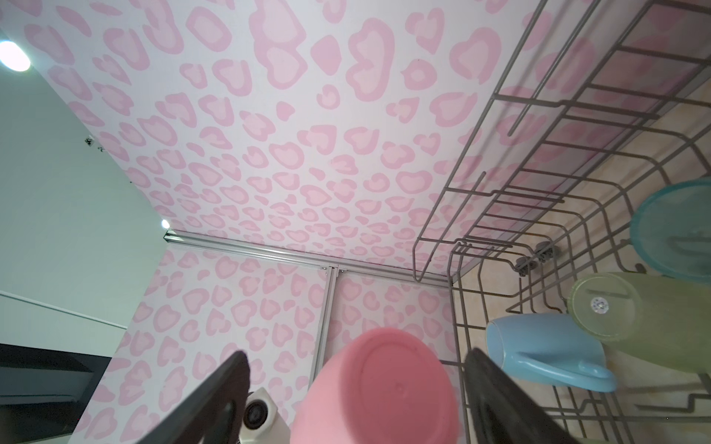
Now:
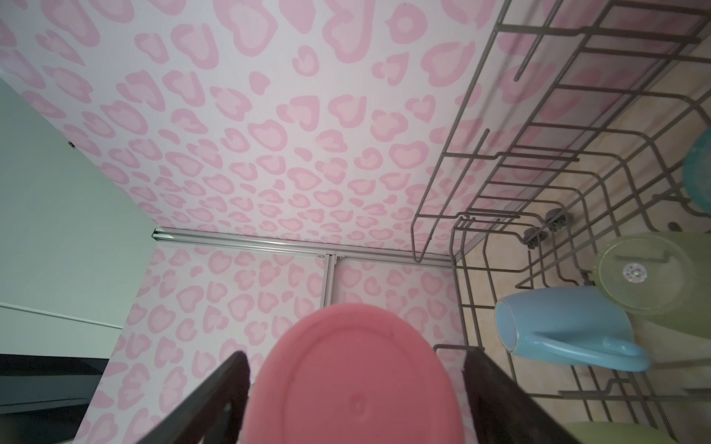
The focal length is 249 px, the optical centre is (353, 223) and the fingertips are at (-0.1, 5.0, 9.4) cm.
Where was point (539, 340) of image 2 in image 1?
[523, 360]
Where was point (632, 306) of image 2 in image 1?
[596, 333]
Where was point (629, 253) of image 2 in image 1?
[597, 288]
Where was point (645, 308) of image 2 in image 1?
[606, 335]
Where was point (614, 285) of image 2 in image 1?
[583, 314]
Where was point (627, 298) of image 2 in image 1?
[593, 326]
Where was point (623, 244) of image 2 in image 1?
[591, 280]
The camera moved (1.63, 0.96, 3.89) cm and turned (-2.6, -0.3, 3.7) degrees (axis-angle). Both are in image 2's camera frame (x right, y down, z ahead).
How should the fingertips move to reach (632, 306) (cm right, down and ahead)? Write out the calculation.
In image 1: (596, 333)
Lens distortion: small
With the camera's turn undone = (596, 333) rotated by (2.6, 0.3, -3.7) degrees = (600, 305)
Shift in x = 600 - 632 = -32 px
Pixels from centre = 600 - 353 = 247 px
Depth = (focal length * move right - pixels from centre * move ahead) / shift = (249 * 1.63 - 247 * 3.89) / (-32) = (405.87 - 960.83) / (-32) = -554.96 / (-32) = 17.3 cm
Right of the camera ≈ 19.5 cm
Down from the camera ≈ 5.4 cm
Offset = (right, down, depth) - fingertips = (19.5, 5.4, 17.3) - (-0.1, 5.0, 9.4) = (19.6, 0.4, 7.9) cm
Would the fingertips close on that exact spot? no
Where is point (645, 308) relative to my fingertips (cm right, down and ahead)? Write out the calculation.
In image 1: (606, 335)
Lens distortion: small
With the camera's turn undone = (606, 335) rotated by (2.6, 0.3, -3.7) degrees = (610, 306)
Shift in x = 610 - 645 = -35 px
Pixels from centre = 610 - 353 = 257 px
Depth = (focal length * move right - pixels from centre * move ahead) / shift = (249 * 1.63 - 257 * 3.89) / (-35) = (405.87 - 999.73) / (-35) = -593.86 / (-35) = 17.0 cm
Right of the camera ≈ 20.0 cm
Down from the camera ≈ 5.4 cm
Offset = (right, down, depth) - fingertips = (20.0, 5.4, 17.0) - (-0.1, 5.0, 9.4) = (20.1, 0.4, 7.6) cm
Would the fingertips close on that exact spot? no
